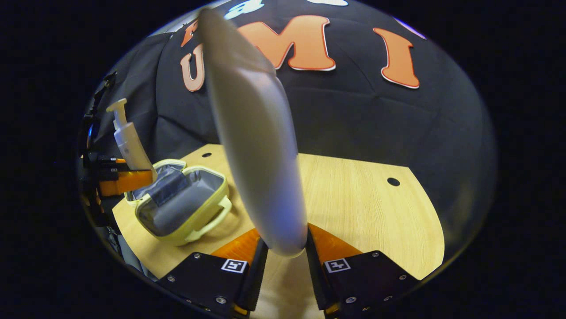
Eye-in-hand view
[INFO] distance from camera to the tabletop at pixel (367, 208): 32.9cm
[INFO] camera depth of the white tube at pixel (256, 146): 5.8cm
[INFO] far object the case at pixel (183, 208) vs the point at (195, 112): the point at (195, 112)
[INFO] measured depth of the point at (401, 196): 33.8cm
[INFO] the point at (216, 175) observed depth: 40.0cm
[INFO] range the white tube at pixel (256, 146) to the case at pixel (183, 208): 43.1cm
